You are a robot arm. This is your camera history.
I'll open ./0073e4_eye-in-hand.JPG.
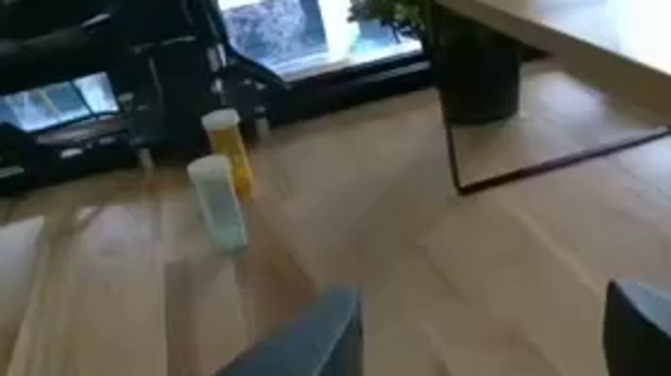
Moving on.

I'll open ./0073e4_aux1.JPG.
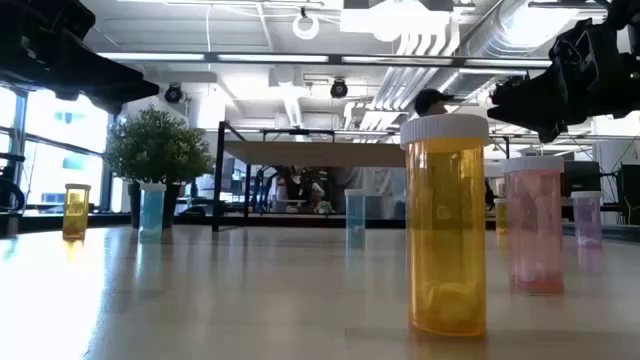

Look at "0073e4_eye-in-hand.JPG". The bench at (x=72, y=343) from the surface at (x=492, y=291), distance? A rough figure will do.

24 cm

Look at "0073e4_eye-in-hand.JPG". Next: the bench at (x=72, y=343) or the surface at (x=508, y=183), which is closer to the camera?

the bench at (x=72, y=343)

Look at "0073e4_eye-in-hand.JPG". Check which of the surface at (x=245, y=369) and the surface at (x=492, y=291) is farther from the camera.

the surface at (x=492, y=291)

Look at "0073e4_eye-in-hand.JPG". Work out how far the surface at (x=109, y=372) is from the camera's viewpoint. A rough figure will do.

43 cm

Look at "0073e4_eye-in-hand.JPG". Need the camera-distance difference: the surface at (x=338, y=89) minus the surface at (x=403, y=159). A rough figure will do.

15 cm

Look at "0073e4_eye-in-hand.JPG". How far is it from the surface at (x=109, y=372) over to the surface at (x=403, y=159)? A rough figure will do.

28 cm

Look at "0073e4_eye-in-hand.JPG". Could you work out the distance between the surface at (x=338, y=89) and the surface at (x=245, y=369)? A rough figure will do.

69 cm

